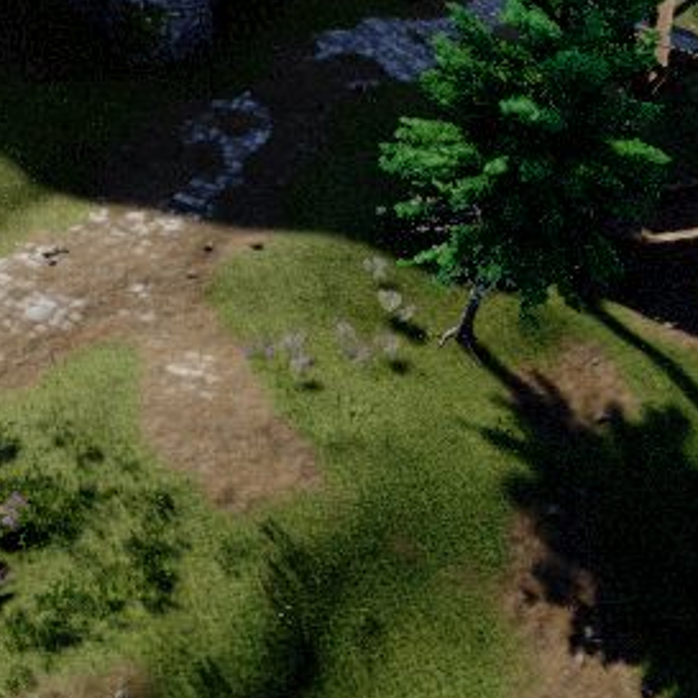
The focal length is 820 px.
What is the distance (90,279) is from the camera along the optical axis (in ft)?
66.7

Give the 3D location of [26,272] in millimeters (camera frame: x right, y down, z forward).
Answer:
(-6973, -1737, 20468)

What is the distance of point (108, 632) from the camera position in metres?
12.7

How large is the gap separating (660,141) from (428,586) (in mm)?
23648

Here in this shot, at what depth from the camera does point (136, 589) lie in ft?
44.2

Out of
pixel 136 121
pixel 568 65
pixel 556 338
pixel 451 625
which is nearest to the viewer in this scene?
pixel 568 65

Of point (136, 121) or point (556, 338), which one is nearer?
point (556, 338)

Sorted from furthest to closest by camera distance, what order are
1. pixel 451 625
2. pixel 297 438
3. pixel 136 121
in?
1. pixel 136 121
2. pixel 297 438
3. pixel 451 625

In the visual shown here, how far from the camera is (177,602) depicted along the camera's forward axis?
13476mm

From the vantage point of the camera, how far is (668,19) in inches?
694

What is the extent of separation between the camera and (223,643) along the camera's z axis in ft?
42.8

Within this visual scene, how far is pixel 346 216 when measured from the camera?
70.9 ft

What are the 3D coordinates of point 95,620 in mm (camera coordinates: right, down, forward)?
(-3504, 3952, 12971)

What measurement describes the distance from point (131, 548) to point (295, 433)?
3573 mm

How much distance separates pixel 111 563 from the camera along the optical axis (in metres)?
14.0

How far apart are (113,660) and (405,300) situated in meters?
10.6

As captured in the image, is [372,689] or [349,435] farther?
[349,435]

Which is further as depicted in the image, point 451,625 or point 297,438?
point 297,438

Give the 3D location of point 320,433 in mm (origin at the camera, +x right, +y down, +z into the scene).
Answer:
(-396, 1635, 16299)

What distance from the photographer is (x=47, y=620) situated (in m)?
12.6

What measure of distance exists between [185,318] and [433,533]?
7.90m

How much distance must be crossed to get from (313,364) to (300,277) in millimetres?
2995

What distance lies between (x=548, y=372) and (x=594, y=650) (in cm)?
681
